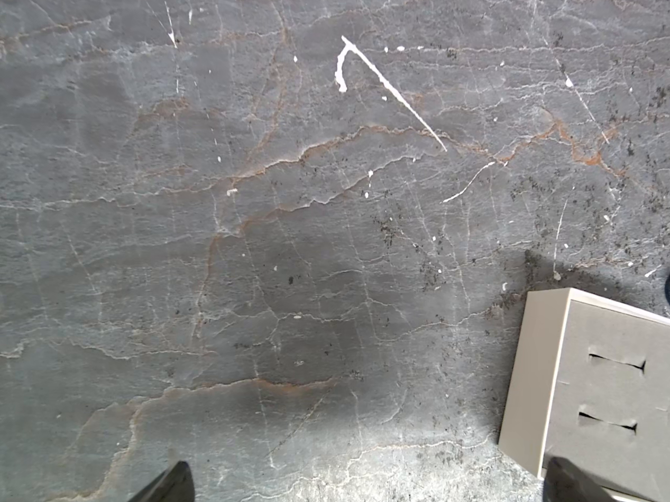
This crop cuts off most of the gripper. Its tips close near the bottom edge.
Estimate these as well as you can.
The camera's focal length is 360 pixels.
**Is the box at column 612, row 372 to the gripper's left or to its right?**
Right.

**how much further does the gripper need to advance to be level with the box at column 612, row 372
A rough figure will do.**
6 cm.

